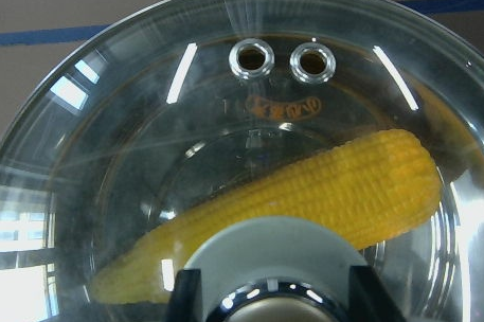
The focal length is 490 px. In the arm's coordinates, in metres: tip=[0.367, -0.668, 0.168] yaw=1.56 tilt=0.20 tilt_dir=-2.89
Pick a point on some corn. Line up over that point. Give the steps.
Corn: pixel (370, 188)
Where the gripper would land: (274, 294)
Error right in the image ≈ 0.046 m
Error up in the image ≈ 0.029 m
Image right, in the arm's axes = (cos(yaw), sin(yaw)) = (cos(1.56), sin(1.56)) = (0.011, 1.000)
Image up, in the arm's axes = (-sin(yaw), cos(yaw)) = (-1.000, 0.011)
Move = error right × image right + error up × image up = 0.046 × (0.011, 1.000) + 0.029 × (-1.000, 0.011) = (-0.028, 0.046) m
Target = tip + move = (0.367, -0.668) + (-0.028, 0.046) = (0.339, -0.622) m
Distance to move = √((-0.028)² + 0.046²) = 0.054 m
Already lined up (within 0.02 m)? 0.054 ≥ 0.02, so no
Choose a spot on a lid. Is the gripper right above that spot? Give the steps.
Lid: pixel (227, 82)
Where the gripper would land: (274, 294)
Error right in the image ≈ -0.021 m
Error up in the image ≈ 0.084 m
Image right, in the arm's axes = (cos(yaw), sin(yaw)) = (cos(1.56), sin(1.56)) = (0.011, 1.000)
Image up, in the arm's axes = (-sin(yaw), cos(yaw)) = (-1.000, 0.011)
Move = error right × image right + error up × image up = -0.021 × (0.011, 1.000) + 0.084 × (-1.000, 0.011) = (-0.084, -0.020) m
Target = tip + move = (0.367, -0.668) + (-0.084, -0.020) = (0.283, -0.688) m
Distance to move = √((-0.084)² + (-0.020)²) = 0.086 m
Lined up (within 0.02 m)? 0.086 ≥ 0.02, so no
